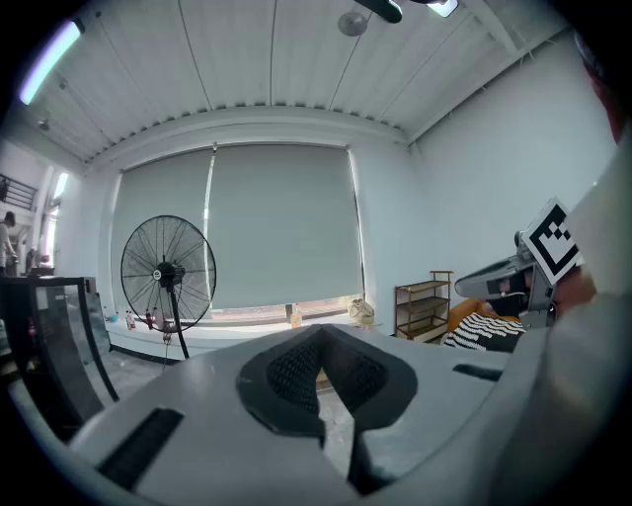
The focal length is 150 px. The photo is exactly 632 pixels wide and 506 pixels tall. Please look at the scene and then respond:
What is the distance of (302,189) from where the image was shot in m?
1.676

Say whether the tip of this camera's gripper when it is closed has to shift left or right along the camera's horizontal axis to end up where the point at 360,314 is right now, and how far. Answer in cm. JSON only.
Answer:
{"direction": "right", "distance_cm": 43.6}

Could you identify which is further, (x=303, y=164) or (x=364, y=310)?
(x=303, y=164)

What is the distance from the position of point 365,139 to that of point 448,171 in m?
1.194

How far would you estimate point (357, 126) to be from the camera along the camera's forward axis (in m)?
1.615

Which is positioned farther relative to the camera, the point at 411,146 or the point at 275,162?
the point at 411,146

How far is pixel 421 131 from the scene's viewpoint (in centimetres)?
159.8

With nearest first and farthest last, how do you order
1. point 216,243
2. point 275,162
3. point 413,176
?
point 216,243
point 275,162
point 413,176

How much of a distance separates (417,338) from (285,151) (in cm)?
268.1

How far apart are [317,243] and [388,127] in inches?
81.84

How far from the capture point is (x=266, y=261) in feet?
4.999

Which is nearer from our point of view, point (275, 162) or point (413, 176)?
point (275, 162)

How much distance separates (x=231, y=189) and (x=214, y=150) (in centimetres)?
66.6

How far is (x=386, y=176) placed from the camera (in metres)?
1.743

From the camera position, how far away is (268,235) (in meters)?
1.550

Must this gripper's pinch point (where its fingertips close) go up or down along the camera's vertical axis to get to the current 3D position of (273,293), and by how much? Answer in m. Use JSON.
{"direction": "down", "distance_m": 0.391}

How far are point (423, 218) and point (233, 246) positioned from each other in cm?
242.8

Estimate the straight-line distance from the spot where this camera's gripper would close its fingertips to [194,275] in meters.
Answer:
1.151

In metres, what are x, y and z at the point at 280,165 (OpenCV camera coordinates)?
(-0.447, -1.039, 1.642)

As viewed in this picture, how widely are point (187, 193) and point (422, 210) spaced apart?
3.059 m

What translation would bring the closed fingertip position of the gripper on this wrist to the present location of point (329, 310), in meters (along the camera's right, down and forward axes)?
(0.133, 0.681, 1.649)

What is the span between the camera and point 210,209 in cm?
142.7

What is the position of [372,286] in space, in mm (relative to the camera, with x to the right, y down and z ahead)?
(625, 400, 1623)

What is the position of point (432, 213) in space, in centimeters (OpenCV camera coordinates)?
(161.7, -52.7, 178.8)

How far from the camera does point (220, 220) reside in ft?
4.744

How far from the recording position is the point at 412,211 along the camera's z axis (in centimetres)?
178.3

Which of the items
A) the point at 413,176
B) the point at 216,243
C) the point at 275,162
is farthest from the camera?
the point at 413,176
